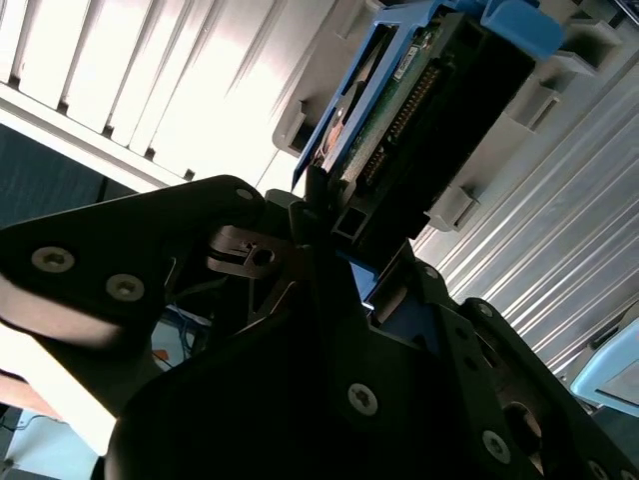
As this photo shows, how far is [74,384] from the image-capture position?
0.065 m

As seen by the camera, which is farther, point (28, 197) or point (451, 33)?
point (28, 197)

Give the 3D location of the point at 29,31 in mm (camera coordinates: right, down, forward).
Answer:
(-231, -165, 313)

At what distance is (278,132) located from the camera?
0.353 meters

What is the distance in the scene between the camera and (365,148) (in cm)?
12.8

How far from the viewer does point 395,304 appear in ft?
0.412

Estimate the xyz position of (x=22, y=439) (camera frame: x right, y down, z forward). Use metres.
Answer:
(-1.228, 0.836, 1.622)

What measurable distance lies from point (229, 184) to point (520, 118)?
0.321 meters

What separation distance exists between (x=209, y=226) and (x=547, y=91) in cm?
33.6

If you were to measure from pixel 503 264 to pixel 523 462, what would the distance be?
0.413m

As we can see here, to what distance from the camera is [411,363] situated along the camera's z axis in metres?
0.086

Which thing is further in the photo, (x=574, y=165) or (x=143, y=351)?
(x=574, y=165)

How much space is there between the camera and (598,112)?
1.183ft

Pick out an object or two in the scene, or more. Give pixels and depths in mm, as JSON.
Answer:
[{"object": "disk", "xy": [399, 111], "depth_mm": 110}]

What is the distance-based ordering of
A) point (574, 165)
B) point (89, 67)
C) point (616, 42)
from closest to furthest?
point (616, 42) < point (89, 67) < point (574, 165)

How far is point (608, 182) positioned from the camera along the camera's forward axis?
1.303 feet

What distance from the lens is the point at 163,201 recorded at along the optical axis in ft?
0.314

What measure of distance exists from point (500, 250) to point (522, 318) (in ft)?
0.368
